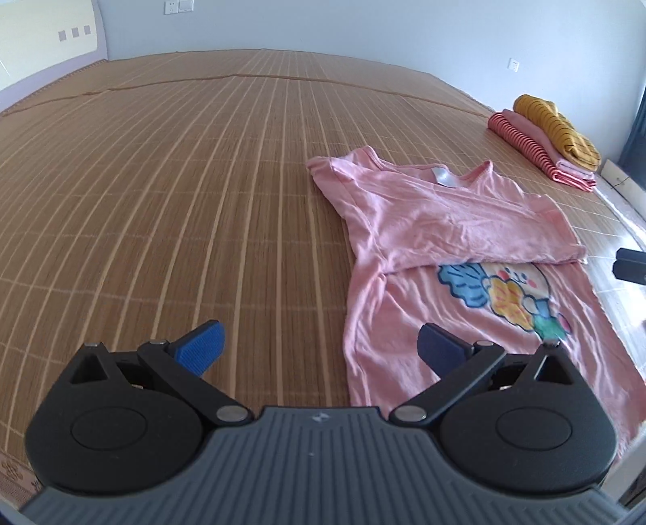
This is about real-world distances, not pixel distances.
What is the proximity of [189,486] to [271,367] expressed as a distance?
11.3 cm

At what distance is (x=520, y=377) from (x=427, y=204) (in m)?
0.178

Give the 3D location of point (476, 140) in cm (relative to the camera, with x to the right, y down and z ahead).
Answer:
(23.0, -17.0, 38.4)

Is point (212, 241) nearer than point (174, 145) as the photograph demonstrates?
Yes

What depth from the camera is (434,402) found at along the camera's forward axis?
0.206ft

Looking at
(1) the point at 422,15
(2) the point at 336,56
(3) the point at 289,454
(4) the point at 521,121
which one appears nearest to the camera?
(3) the point at 289,454

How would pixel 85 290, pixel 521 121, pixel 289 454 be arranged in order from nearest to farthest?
pixel 289 454, pixel 85 290, pixel 521 121

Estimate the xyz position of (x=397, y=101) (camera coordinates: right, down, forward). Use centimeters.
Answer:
(13.9, -28.1, 49.2)

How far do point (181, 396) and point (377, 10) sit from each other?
181.3cm

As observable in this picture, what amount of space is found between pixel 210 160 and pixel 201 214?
0.101m

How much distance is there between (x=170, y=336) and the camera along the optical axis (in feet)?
0.521

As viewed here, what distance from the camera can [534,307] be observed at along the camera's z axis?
0.163 meters

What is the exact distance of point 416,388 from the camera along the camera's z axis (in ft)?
0.439

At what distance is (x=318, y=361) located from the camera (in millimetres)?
151

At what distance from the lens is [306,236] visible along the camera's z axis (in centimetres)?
21.7

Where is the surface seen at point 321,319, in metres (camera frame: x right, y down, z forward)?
(0.000, 0.037, 0.169)

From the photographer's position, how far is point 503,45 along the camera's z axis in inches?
51.39

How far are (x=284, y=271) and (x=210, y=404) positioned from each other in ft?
0.443

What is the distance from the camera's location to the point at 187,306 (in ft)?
0.572

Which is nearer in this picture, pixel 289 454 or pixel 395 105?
pixel 289 454

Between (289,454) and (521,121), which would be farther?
(521,121)

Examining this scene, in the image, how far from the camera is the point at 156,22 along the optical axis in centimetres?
111.8

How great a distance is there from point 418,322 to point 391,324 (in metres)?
0.016
